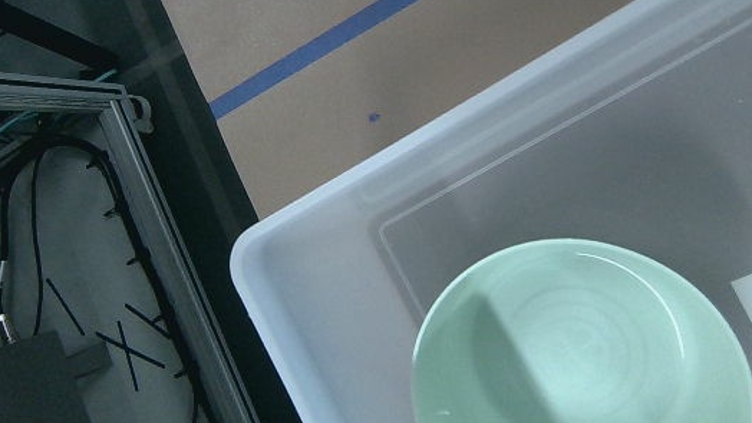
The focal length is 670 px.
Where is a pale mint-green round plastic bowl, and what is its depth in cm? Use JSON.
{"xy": [583, 359], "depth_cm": 27.8}
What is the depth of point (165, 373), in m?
1.181
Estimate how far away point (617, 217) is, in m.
0.282
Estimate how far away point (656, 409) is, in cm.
26.3
